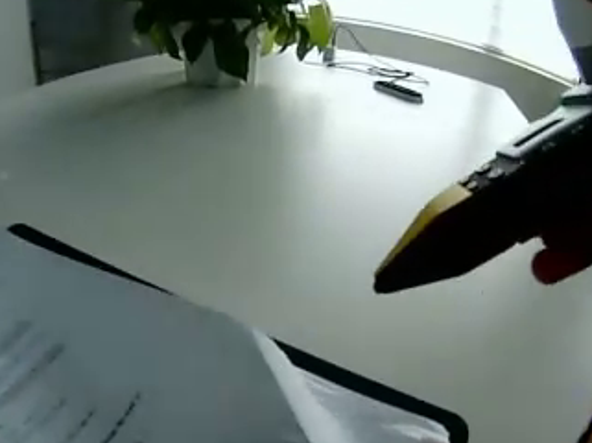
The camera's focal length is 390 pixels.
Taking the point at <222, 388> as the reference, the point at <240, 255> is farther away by 9 cm.
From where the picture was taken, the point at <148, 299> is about 18 cm away.
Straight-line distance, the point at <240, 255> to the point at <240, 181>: 10 cm.
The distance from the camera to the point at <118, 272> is 21 cm.
